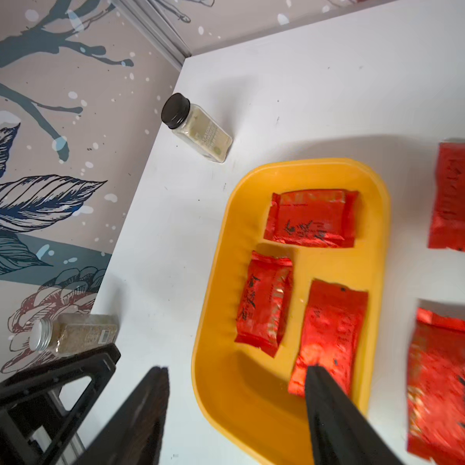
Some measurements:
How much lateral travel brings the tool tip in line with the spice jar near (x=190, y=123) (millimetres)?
Maybe 60 mm to the left.
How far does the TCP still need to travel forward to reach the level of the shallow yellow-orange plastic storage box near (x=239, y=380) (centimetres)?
Approx. 12.9 cm.
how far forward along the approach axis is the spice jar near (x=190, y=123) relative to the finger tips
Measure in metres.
The spice jar near (x=190, y=123) is 0.304 m ahead.
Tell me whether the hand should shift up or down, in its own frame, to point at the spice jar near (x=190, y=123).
Move the gripper up.
